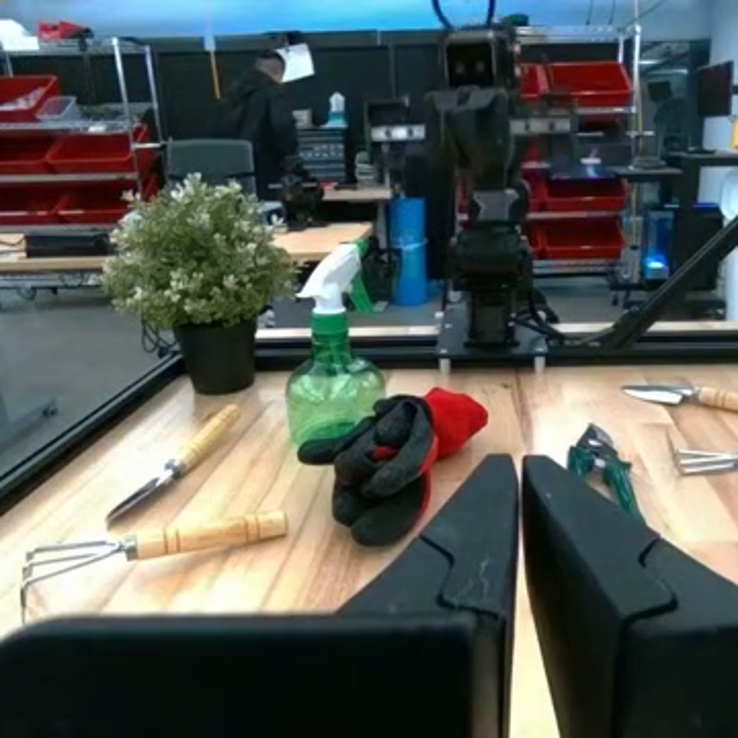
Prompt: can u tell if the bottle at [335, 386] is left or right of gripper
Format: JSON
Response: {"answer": "left"}

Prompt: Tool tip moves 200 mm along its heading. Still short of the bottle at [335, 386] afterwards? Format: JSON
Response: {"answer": true}

